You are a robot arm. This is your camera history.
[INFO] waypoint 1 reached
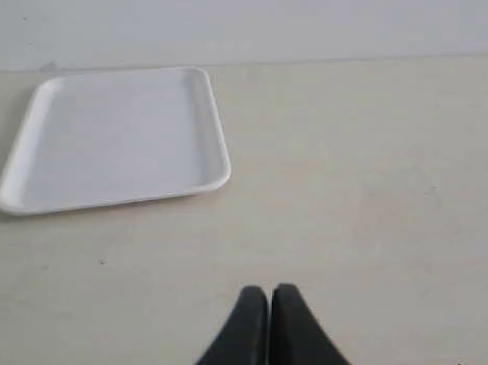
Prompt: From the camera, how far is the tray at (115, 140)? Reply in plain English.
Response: The tray at (115, 140) sits about 52.2 centimetres away.

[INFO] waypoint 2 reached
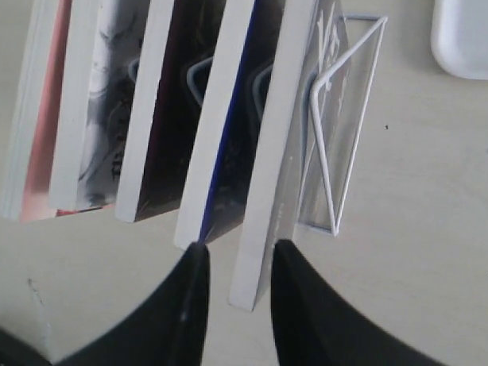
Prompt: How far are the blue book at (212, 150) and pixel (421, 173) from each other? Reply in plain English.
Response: About 23.1 centimetres.

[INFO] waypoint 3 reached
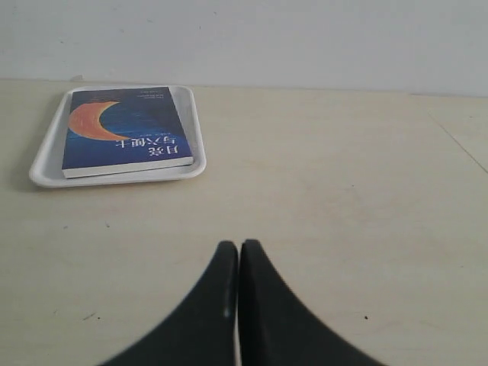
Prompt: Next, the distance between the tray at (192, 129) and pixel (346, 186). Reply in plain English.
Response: ~22.7 centimetres

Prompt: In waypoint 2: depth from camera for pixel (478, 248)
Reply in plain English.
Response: 31.4 centimetres from the camera.

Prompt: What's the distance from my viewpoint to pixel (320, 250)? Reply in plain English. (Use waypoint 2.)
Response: Its depth is about 36.0 centimetres.

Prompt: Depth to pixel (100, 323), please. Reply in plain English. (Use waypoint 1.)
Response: About 33.7 centimetres.

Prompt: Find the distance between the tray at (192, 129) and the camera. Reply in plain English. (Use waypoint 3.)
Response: Its depth is about 53.6 centimetres.

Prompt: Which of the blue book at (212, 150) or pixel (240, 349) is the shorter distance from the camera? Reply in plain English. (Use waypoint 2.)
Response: The blue book at (212, 150).

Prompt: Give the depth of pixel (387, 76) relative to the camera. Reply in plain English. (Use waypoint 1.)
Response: Close to 64.0 centimetres.

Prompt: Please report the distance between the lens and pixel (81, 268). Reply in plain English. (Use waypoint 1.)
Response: 37.9 centimetres or so.

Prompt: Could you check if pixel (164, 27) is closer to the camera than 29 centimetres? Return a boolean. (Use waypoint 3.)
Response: False

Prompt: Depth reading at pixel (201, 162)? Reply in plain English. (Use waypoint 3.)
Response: Somewhere near 46.5 centimetres.

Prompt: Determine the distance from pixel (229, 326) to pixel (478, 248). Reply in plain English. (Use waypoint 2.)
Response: Around 23.0 centimetres.

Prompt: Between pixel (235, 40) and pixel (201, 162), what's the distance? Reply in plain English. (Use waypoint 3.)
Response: Just about 26.8 centimetres.

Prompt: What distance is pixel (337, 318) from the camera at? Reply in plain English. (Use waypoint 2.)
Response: Close to 7.7 centimetres.

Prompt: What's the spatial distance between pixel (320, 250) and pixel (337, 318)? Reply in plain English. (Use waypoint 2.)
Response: Straight line: 29.0 centimetres.

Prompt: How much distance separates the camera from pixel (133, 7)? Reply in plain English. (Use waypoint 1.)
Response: I'd say 63.3 centimetres.

